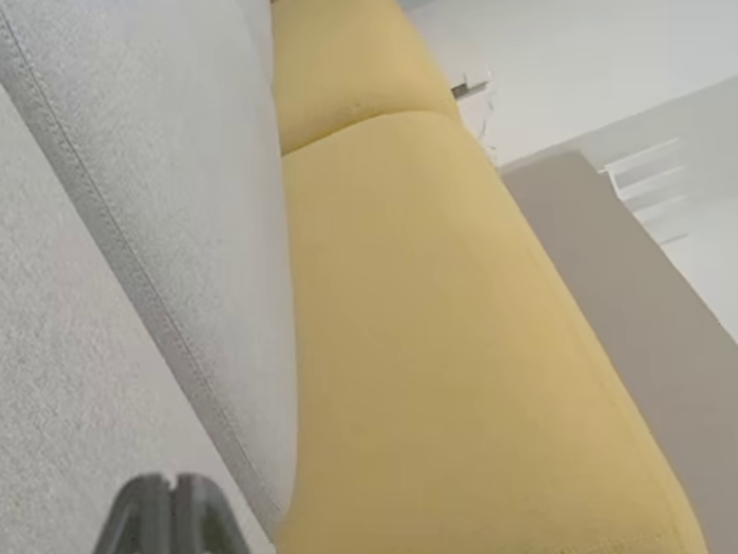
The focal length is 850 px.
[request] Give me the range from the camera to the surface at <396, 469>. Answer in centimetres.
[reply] Around 86.6 centimetres.
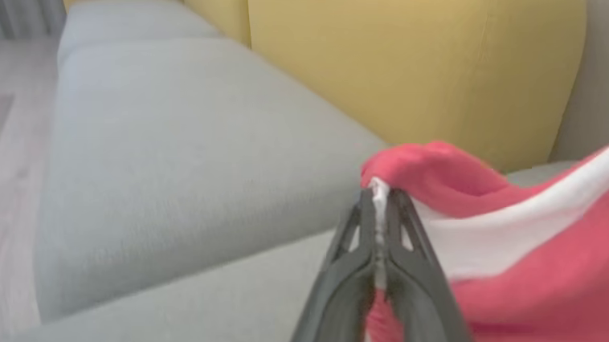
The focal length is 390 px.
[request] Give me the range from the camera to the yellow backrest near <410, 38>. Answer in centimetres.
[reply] Around 68.6 centimetres.
